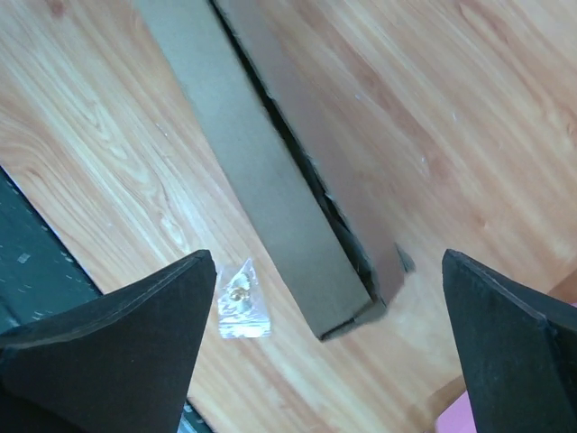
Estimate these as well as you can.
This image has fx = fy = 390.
Where does the box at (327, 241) sit laterally compared with the fingertips in metres?
Answer: 0.006 m right
how much further forward from the jaw tips to the box
(in metres)
Answer: ~0.011 m
